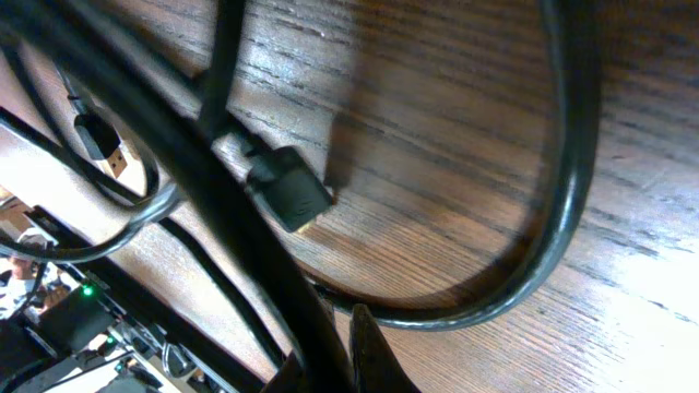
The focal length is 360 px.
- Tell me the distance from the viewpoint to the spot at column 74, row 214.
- roughly 0.388 meters
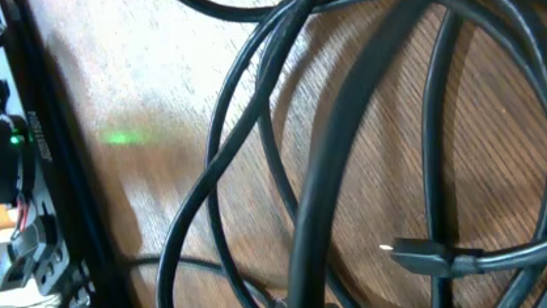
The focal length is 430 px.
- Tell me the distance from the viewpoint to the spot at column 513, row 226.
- roughly 0.125 meters
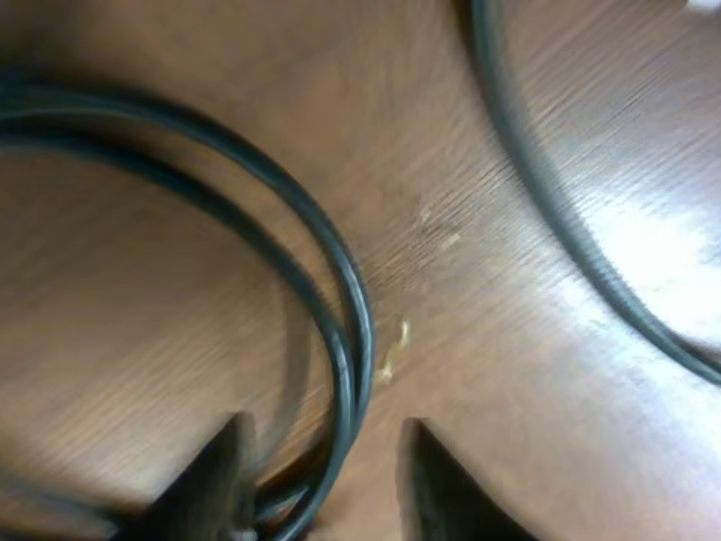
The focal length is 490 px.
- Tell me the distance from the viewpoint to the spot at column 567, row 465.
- roughly 0.159 meters
